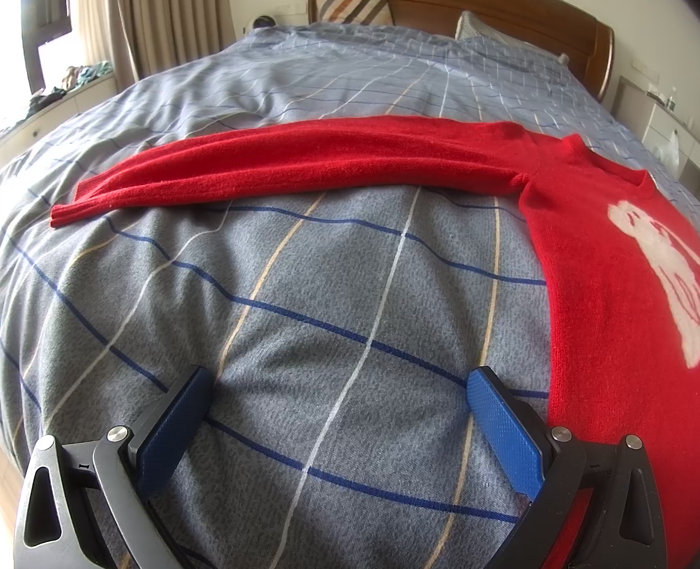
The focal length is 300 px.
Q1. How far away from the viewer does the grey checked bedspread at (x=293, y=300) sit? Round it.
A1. 11 centimeters

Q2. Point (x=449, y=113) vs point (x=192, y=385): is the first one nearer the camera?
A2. no

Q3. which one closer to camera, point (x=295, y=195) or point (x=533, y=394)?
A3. point (x=533, y=394)

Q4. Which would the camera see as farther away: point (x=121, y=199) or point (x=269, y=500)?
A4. point (x=121, y=199)

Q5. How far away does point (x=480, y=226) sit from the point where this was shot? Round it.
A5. 14 centimeters

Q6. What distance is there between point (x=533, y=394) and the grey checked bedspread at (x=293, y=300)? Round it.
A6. 9 centimeters

